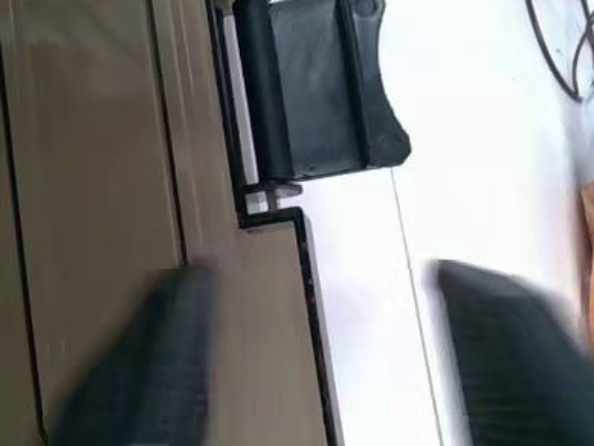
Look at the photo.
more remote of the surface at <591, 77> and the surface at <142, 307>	surface at <591, 77>
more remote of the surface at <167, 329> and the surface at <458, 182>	surface at <458, 182>
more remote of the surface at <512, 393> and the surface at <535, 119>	surface at <535, 119>
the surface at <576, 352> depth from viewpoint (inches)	3
